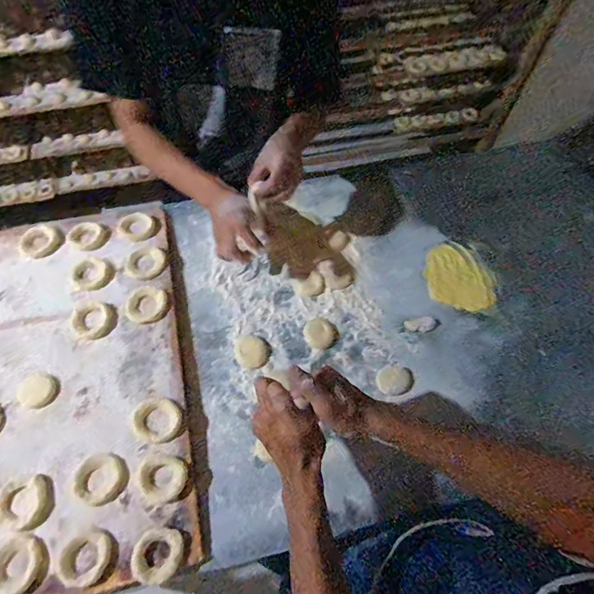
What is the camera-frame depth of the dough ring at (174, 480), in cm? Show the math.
Edges: (137, 479), (188, 479)
Real span across the view ≈ 6.8 cm
Span in pixels = 188 - 137 = 51 px
Focal length ≈ 390 px
Depth = focal length * real span / span in pixels = 390 * 6.8 / 51 = 52.0 cm
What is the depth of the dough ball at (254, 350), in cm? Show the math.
Edges: (233, 351), (271, 351)
Real span across the view ≈ 6.1 cm
Span in pixels = 271 - 233 = 38 px
Depth = focal length * real span / span in pixels = 390 * 6.1 / 38 = 62.6 cm
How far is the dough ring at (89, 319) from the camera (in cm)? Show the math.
Edges: (70, 320), (117, 320)
Real span across the view ≈ 7.6 cm
Span in pixels = 117 - 70 = 47 px
Depth = focal length * real span / span in pixels = 390 * 7.6 / 47 = 63.1 cm
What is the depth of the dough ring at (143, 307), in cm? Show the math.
Edges: (125, 305), (170, 305)
Real span across the view ≈ 7.4 cm
Span in pixels = 170 - 125 = 45 px
Depth = focal length * real span / span in pixels = 390 * 7.4 / 45 = 64.1 cm
